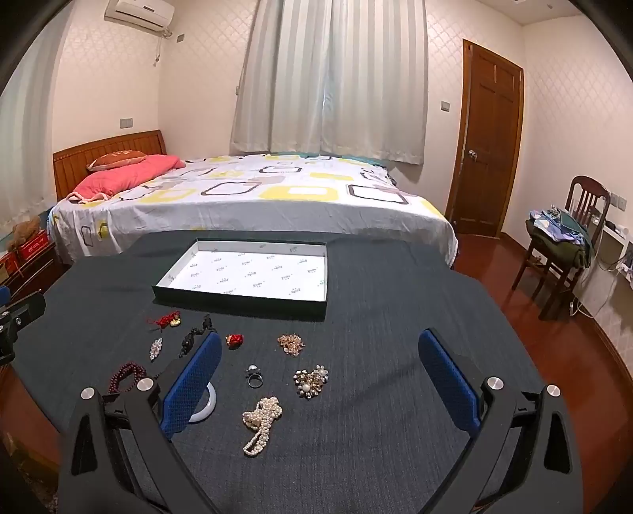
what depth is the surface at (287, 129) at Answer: 69.4 inches
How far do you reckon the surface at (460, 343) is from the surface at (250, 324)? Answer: 13.7 inches
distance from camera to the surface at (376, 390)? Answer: 10.8 inches
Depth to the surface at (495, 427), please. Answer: 1.7 inches
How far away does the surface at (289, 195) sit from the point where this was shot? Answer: 29.7 inches
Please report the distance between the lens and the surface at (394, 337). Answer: 14.1 inches
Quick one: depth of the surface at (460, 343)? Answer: 13.4 inches
